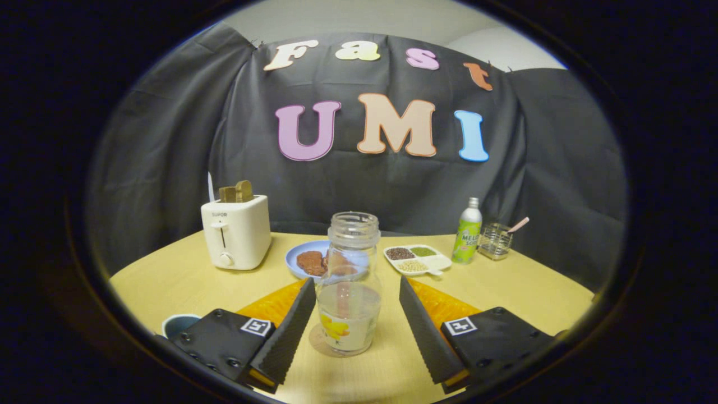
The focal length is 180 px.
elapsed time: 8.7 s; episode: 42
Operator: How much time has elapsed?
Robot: The elapsed time is 8.7 s.
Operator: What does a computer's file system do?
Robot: It organizes how files are stored and found on a storage device.
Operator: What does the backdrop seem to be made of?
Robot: Black fabric
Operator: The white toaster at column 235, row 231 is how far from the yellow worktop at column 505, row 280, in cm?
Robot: 59.9 cm
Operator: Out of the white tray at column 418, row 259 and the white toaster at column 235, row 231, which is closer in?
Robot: The white toaster
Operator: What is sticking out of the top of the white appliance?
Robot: Bread
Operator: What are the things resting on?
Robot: They are on a pale yellow, wood-look table.
